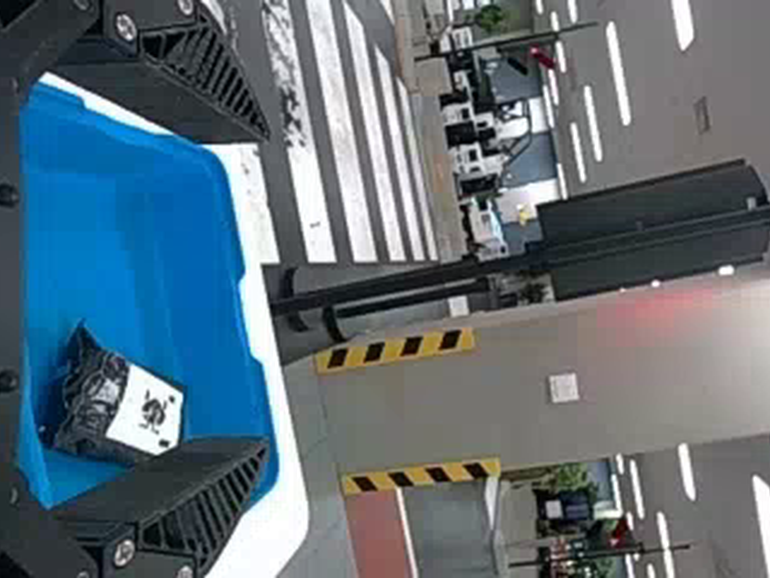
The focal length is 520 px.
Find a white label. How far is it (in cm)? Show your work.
Position in the image: (145, 427)
Opposite edges: (138, 449), (162, 381)
Apparent span = sqrt((162 - 138)^2 + (449 - 381)^2) = 72 px
Actual span: about 5.5 cm
Depth = focal length * actual span / apparent span = 520 * 5.5 / 72 = 39.7 cm
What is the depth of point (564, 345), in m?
2.42
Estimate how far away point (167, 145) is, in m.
0.43
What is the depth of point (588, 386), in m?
2.42
